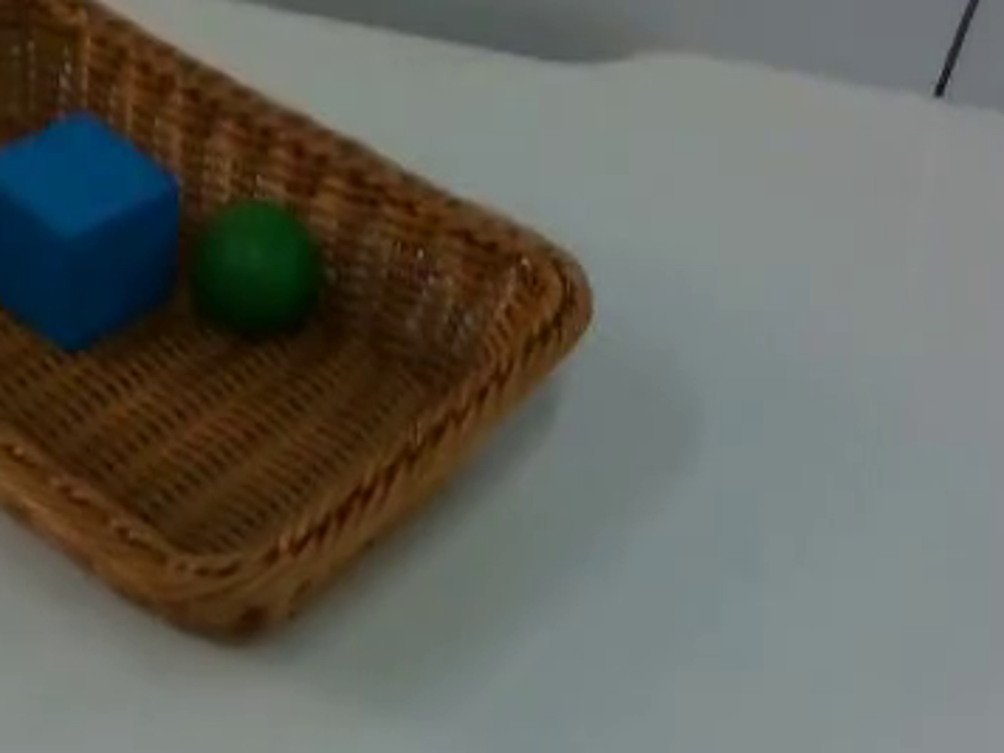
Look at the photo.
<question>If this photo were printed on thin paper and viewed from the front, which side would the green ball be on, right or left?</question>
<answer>Left</answer>
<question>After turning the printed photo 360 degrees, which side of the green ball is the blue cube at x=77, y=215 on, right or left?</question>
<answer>Left</answer>
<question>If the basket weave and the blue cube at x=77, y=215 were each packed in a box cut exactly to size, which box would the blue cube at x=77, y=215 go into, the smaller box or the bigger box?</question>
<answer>The smaller box</answer>
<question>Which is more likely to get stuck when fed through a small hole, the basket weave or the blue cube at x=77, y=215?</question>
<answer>The basket weave</answer>
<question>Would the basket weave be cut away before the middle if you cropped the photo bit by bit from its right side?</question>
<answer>No</answer>
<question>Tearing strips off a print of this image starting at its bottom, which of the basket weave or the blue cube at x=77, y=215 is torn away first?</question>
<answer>The basket weave</answer>
